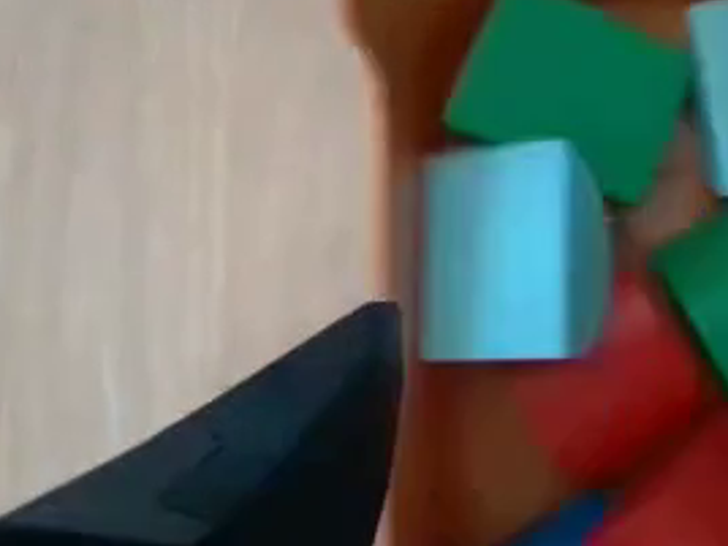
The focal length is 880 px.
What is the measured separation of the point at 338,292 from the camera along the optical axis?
0.18 metres

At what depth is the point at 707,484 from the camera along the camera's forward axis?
139mm

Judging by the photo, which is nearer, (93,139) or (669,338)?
(669,338)

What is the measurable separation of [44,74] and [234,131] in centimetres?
4.3

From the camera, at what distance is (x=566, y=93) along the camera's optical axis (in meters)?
0.15

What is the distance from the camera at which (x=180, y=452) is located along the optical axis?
0.07 m

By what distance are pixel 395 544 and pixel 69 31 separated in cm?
12.8

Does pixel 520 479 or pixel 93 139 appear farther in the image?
pixel 93 139

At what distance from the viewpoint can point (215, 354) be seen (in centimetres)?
18.8

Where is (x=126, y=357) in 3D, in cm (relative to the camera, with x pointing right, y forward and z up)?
(-4.7, 19.2, -1.7)

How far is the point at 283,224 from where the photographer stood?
18.5 centimetres

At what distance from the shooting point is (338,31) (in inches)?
7.23

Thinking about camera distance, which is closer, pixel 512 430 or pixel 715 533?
pixel 715 533

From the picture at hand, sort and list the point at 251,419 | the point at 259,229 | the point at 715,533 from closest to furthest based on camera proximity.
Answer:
the point at 251,419
the point at 715,533
the point at 259,229

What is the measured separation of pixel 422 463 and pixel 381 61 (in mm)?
70

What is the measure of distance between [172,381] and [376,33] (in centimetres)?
9.1

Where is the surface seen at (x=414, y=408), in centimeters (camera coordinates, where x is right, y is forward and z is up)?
(0.9, 15.2, -2.3)

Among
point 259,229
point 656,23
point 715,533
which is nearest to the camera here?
point 715,533

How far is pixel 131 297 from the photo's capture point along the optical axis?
19.2 centimetres

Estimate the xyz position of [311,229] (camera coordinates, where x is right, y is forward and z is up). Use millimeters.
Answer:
(-10, 184, 9)

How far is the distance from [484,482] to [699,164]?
0.247 ft

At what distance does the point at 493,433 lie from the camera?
0.17 m

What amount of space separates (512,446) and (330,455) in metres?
0.10
